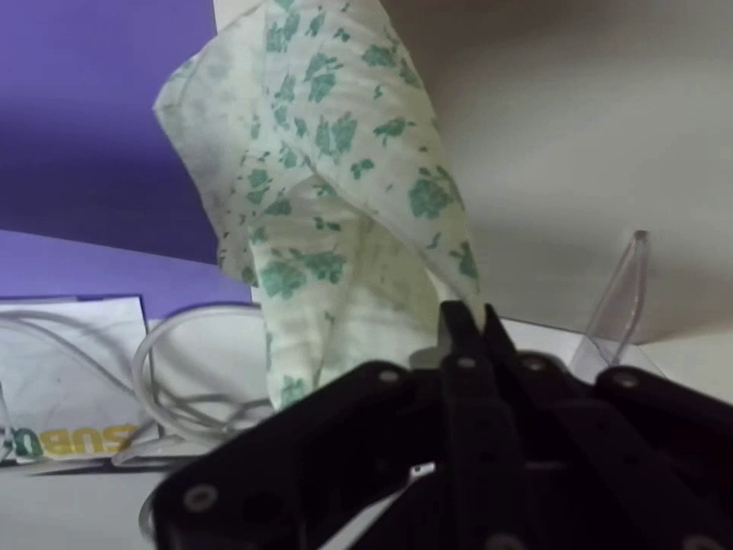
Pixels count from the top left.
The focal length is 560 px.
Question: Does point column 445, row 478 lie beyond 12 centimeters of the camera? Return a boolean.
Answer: False

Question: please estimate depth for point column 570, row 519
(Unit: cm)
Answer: It's about 8.4 centimeters away.

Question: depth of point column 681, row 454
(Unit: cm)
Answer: The depth is 10.9 centimeters.

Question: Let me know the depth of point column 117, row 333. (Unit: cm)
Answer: About 44.9 centimeters from the camera.

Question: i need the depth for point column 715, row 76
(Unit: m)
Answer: Looks like 0.415 meters.

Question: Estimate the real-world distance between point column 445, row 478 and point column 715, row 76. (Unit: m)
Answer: Approximately 0.444 meters.

